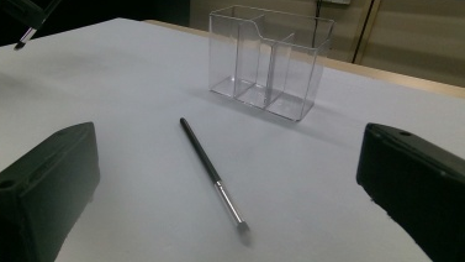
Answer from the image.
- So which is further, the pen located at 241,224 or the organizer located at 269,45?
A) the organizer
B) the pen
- A
